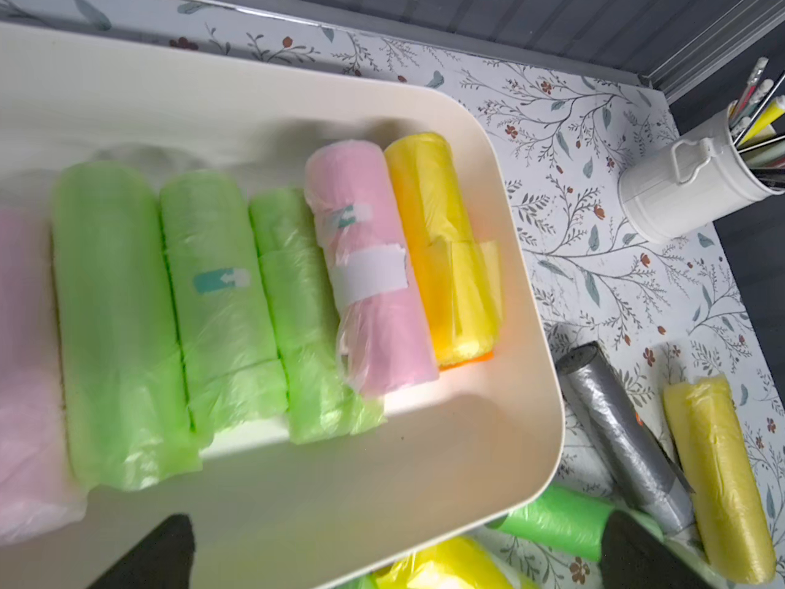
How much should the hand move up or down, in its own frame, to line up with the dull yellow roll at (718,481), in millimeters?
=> 202 mm down.
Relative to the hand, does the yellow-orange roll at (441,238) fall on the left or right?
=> Right.
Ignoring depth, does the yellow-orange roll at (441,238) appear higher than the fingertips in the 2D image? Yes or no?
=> Yes.
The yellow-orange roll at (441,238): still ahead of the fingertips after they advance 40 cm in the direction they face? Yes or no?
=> No.
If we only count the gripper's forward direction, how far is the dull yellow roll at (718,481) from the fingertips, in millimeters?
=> About 188 mm.
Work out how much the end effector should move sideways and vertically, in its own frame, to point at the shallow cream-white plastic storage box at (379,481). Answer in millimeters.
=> 9 mm to the left, 122 mm down.
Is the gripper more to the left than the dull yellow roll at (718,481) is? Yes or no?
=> Yes.
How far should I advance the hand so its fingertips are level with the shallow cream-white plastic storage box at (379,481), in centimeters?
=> About 11.9 cm.
